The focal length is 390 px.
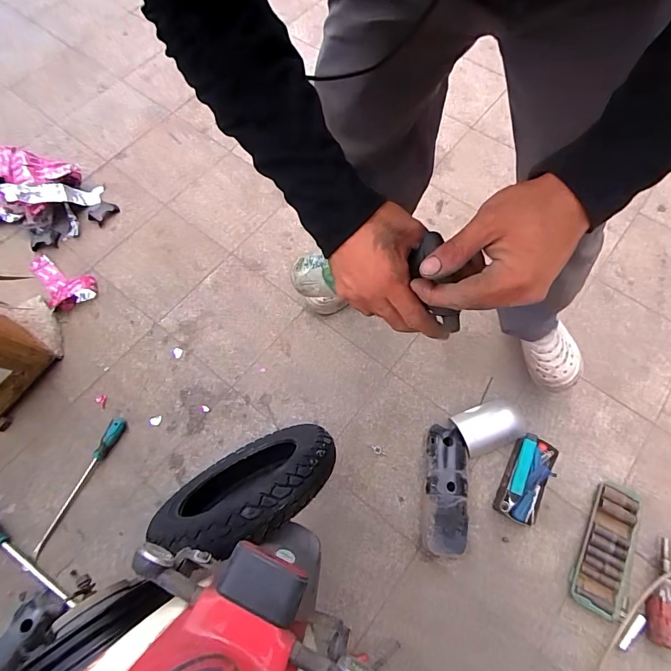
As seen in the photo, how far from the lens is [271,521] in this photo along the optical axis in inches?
23.86

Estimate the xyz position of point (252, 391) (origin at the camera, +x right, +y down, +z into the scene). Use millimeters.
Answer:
(-216, 146, 1030)

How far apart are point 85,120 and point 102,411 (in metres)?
1.136

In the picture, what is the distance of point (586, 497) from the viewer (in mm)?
925

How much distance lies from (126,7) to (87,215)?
1.278 meters

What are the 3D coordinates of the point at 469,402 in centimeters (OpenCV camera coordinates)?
(34.5, 17.3, 101.4)

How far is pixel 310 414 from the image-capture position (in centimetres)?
100.8

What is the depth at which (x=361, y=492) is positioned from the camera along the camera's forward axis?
0.941 metres

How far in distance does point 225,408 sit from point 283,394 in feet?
0.503

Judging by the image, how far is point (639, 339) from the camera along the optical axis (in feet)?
3.534

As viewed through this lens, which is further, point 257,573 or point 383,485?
point 383,485

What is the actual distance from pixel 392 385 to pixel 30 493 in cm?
91.3

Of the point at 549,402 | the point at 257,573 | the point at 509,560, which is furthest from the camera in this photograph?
the point at 549,402

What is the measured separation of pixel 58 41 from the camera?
1719 millimetres

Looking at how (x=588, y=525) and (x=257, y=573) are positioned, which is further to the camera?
(x=588, y=525)

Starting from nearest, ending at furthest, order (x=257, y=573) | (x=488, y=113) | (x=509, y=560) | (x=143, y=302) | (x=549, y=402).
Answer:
(x=257, y=573)
(x=509, y=560)
(x=549, y=402)
(x=143, y=302)
(x=488, y=113)

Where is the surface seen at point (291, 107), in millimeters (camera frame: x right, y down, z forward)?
(-39, -205, 353)

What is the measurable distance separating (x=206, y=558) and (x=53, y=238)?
116.7 centimetres

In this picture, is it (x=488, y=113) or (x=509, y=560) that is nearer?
(x=509, y=560)

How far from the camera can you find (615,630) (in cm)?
82.1

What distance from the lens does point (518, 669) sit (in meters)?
0.803

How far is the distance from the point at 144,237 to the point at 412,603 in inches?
48.57

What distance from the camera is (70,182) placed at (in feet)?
4.214
